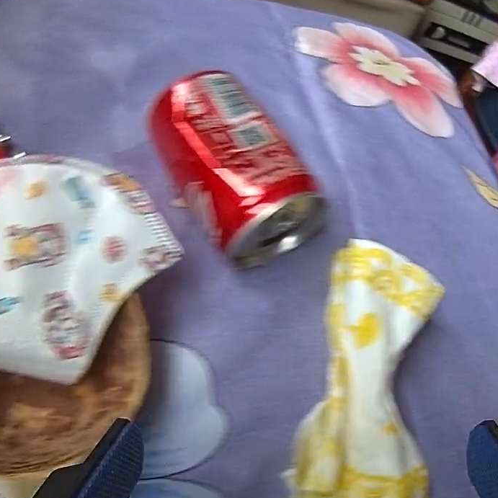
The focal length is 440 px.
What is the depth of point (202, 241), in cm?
21.4
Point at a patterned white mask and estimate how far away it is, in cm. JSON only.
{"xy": [34, 266], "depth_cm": 14.5}
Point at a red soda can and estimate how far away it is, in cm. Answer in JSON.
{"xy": [236, 165], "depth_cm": 18.1}
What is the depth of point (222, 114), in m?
0.19
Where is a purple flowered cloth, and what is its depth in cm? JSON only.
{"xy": [243, 345], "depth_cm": 19.9}
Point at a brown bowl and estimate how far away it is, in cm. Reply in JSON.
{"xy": [27, 410], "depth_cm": 15.2}
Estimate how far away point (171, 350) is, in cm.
18.7
